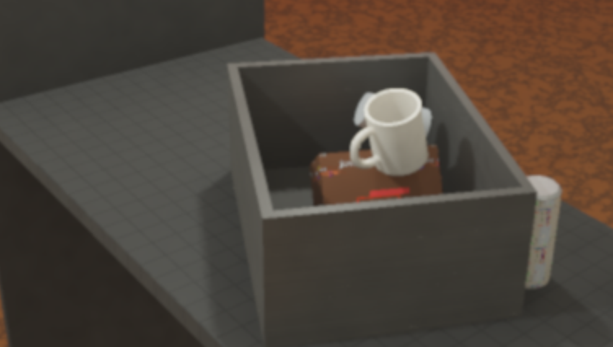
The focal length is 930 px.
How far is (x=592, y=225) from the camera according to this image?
1.25 meters

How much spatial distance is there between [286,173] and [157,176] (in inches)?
7.22

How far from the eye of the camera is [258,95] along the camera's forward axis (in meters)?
1.32

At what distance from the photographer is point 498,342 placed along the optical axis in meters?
1.05

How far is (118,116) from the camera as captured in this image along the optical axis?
153.7 cm

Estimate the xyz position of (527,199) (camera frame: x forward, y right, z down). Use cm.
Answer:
(100.4, 24.1, 2.9)

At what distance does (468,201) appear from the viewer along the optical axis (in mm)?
991

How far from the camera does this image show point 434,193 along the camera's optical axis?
1.20 meters

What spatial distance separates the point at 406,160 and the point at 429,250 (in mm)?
161

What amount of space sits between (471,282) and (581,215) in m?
0.30

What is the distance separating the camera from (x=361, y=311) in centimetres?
104.1

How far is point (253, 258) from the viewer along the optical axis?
110.2 centimetres

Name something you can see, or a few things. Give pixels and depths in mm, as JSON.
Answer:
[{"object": "mug", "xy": [393, 140], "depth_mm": 1119}, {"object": "box", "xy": [369, 181], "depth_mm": 1191}]

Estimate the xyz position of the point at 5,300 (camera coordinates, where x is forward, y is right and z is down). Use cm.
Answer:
(175.6, -53.4, 22.5)
